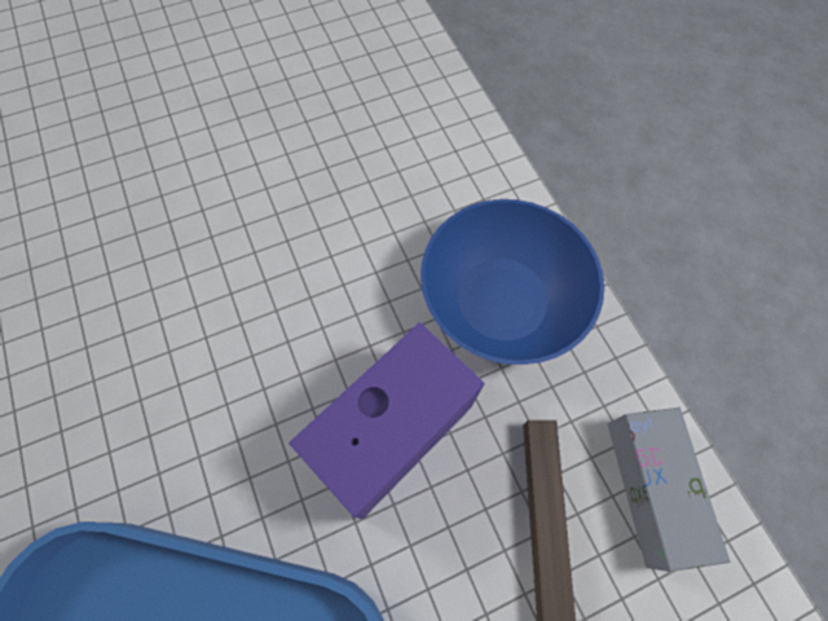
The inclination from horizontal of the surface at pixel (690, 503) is 0 deg.
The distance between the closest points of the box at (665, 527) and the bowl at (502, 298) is 0.051 m.
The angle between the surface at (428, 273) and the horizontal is 63 deg.
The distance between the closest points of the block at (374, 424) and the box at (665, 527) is 0.093 m.
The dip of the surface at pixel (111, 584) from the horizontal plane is 0 deg.
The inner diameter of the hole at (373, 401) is 0.018 m.
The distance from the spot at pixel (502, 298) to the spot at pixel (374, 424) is 0.151 m.
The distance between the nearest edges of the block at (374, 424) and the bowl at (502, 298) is 0.013 m.
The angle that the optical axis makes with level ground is 67 deg.
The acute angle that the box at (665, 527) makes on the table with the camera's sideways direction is 83 deg.
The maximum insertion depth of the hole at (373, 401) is 0.009 m.
